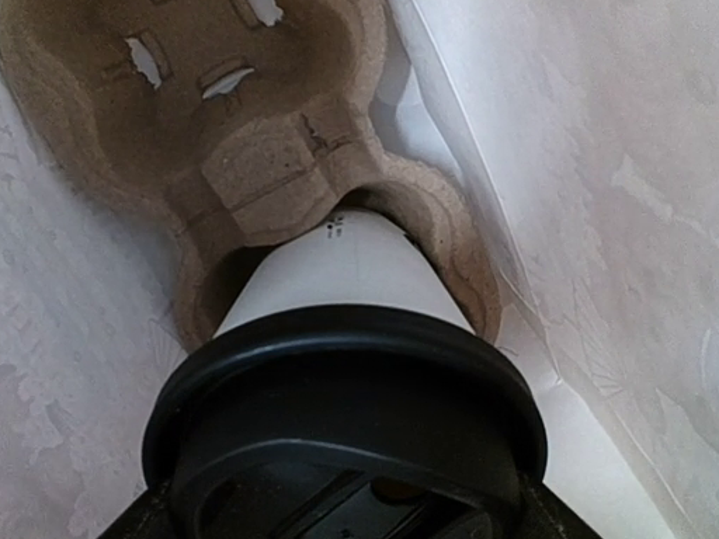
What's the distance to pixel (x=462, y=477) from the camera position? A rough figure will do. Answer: 7 centimeters
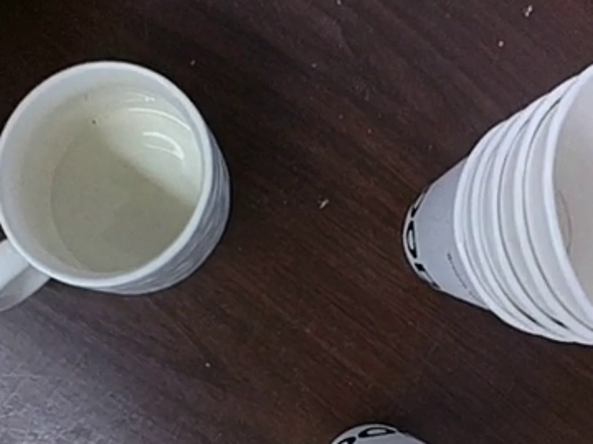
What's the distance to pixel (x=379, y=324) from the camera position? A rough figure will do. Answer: 30 centimeters
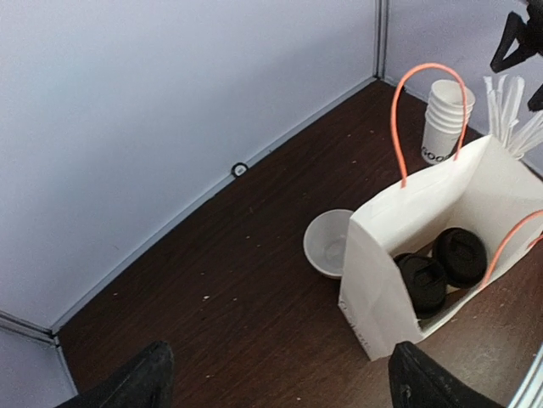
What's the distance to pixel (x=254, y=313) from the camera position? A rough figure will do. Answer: 46 centimeters
